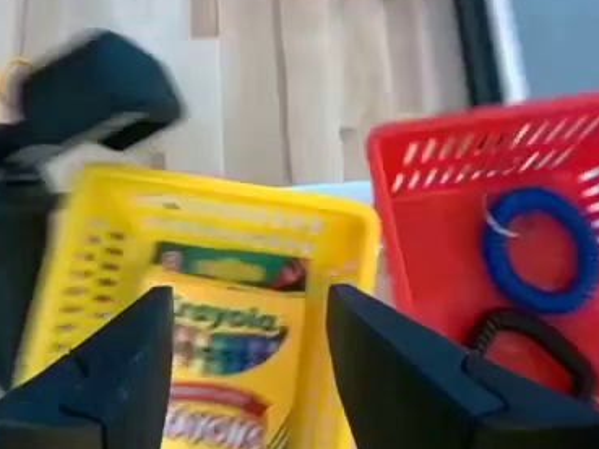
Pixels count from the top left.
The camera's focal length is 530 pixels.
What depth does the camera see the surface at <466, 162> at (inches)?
I'd say 9 in.
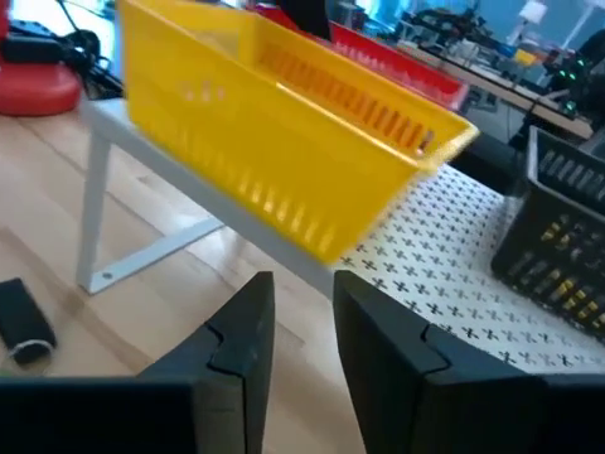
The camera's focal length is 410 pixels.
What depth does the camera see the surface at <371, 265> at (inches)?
I'd say 7 in.
